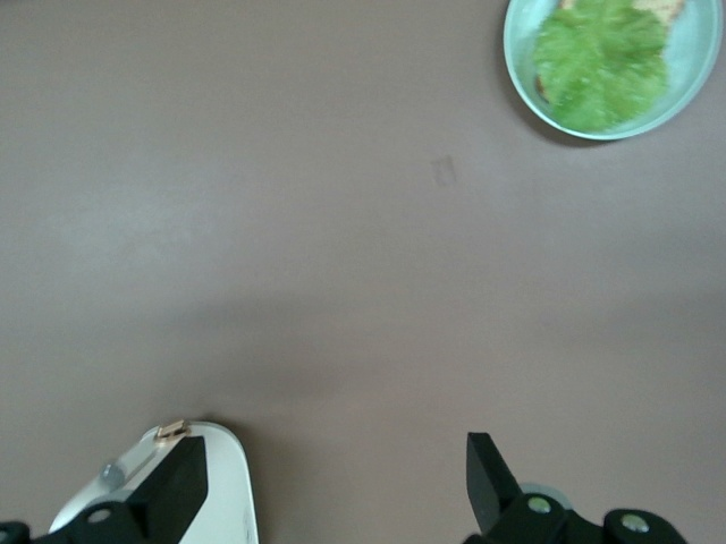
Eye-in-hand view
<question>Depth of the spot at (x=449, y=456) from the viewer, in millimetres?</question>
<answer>Depth: 505 mm.</answer>
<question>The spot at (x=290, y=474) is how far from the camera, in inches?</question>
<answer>It's roughly 20.6 in from the lens.</answer>
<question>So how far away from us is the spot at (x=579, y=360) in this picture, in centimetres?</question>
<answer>It's about 48.1 cm away.</answer>
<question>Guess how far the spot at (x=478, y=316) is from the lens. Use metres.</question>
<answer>Maybe 0.484 m.</answer>
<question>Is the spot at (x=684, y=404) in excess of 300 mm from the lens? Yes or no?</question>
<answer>Yes</answer>
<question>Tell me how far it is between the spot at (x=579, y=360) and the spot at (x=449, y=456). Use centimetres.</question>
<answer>It's about 18.1 cm.</answer>
